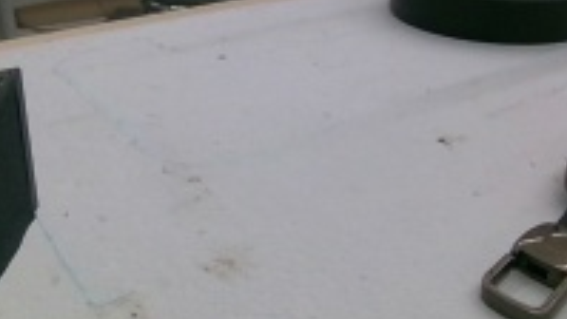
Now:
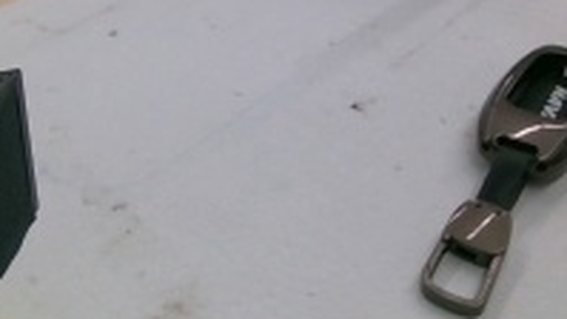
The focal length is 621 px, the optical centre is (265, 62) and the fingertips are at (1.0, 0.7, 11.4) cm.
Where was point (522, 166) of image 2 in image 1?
out of view
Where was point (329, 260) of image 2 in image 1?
[388, 253]
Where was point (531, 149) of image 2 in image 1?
out of view
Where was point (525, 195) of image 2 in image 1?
out of view
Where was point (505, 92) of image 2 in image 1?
out of view
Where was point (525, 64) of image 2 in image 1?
out of view
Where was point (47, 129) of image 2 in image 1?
[143, 115]
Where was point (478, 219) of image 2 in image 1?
[547, 233]
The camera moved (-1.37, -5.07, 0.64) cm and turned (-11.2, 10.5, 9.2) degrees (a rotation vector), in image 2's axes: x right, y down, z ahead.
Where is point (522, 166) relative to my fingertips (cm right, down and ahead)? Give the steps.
Match in image 1: out of view, so can't triangulate
Estimated depth: about 22.9 cm
Right of the camera = (x - centre x) * depth / focal length = (522 - 265) * 22.9 / 621 = 9.5 cm
Down from the camera = (y - centre y) * depth / focal length = (166 - 62) * 22.9 / 621 = 3.8 cm
From the fingertips = (right, down, depth) - fingertips = (9.5, 3.8, 22.9) - (1.0, 0.7, 11.4) = (8.5, 3.1, 11.5) cm
Between the fingers? no
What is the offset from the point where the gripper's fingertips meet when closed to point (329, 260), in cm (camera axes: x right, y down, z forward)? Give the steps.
Match in image 1: (388, 253)
Lens distortion: small
With the camera's turn undone = (388, 253) rotated by (11.2, -10.5, -9.2) degrees = (288, 112)
Disparity in y = 112 - 260 = -148 px
Pixels from centre = 112 - 62 = 50 px
Depth = (focal length * move down - pixels from centre * move ahead) / disparity = (621 * (-5.07) - 50 * 0.64) / (-148) = (-3148.47 - 32) / (-148) = -3180.47 / (-148) = 21.5 cm
Right of the camera = (x - centre x) * depth / focal length = (329 - 265) * 21.5 / 621 = 2.2 cm
Down from the camera = (y - centre y) * depth / focal length = (260 - 62) * 21.5 / 621 = 6.9 cm
From the fingertips = (right, down, depth) - fingertips = (2.2, 6.9, 21.5) - (1.0, 0.7, 11.4) = (1.2, 6.2, 10.1) cm
Between the fingers? no
